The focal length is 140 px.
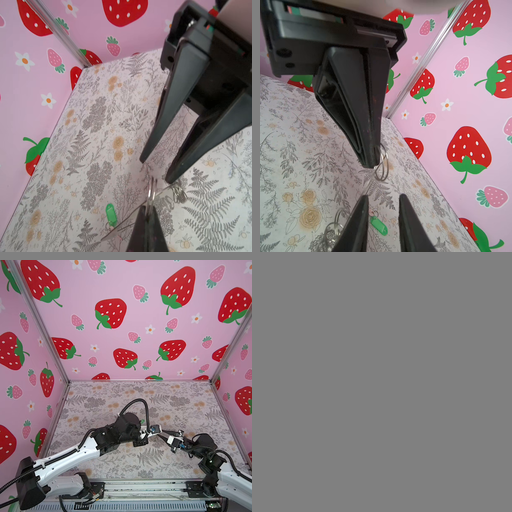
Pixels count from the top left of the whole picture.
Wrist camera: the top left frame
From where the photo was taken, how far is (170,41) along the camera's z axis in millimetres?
110

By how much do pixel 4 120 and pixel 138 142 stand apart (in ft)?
1.542

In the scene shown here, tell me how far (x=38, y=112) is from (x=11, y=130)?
109mm

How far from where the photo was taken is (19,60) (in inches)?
23.56

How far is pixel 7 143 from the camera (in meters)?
0.554

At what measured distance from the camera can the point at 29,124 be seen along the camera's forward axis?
609 mm

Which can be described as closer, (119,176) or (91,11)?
(119,176)

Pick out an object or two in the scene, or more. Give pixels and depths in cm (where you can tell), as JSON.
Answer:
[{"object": "thin flat silvery key", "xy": [118, 229], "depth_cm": 31.9}, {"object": "silvery split ring", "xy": [151, 194]}]

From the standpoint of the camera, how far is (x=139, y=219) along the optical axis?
0.073 meters

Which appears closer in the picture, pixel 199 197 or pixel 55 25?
pixel 199 197

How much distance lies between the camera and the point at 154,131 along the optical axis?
9.7 cm

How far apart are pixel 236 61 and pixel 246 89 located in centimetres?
1.8

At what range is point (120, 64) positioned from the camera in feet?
2.089

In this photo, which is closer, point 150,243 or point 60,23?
point 150,243

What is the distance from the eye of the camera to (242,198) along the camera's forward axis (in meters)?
0.227

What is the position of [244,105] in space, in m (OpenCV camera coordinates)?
(0.075, -0.012, 0.079)

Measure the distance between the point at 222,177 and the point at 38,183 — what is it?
573 mm

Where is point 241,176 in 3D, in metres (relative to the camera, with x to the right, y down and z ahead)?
(0.229, 0.094, 0.242)
